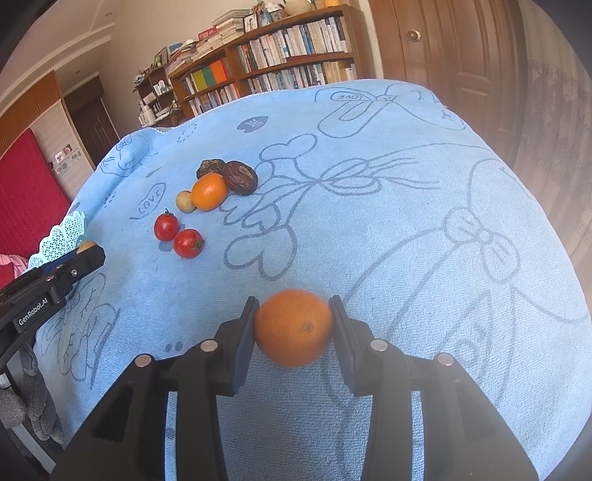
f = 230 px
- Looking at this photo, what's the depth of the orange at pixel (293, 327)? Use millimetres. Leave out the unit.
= 94
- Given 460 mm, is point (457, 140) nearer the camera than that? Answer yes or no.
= yes
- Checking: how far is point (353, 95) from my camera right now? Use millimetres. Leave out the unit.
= 374
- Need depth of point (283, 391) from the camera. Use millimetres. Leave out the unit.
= 103
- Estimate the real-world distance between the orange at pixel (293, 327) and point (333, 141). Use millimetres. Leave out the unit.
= 239
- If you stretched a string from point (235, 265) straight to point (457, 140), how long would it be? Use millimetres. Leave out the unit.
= 299
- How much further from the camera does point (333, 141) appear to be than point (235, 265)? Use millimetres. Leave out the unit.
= 90
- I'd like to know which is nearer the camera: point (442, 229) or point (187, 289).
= point (442, 229)
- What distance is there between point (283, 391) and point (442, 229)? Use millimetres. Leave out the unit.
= 152
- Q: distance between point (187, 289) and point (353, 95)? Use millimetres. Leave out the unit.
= 442
